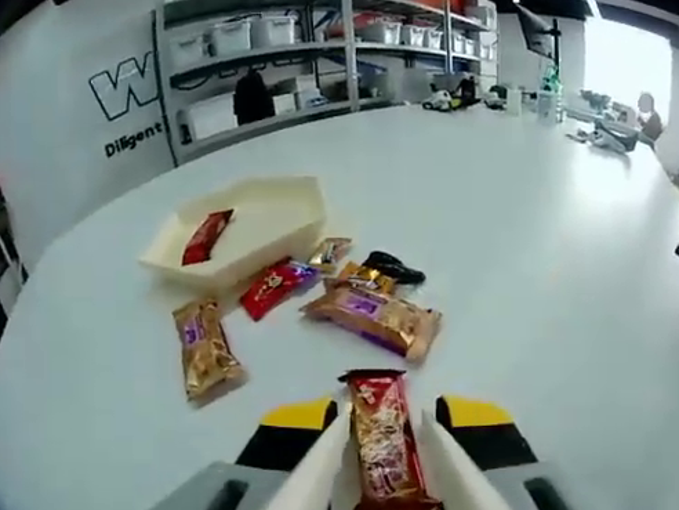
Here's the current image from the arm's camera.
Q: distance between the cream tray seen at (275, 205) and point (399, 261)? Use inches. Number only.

7.5

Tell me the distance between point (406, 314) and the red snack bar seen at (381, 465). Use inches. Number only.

3.5

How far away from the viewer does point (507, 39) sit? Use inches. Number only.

124.6

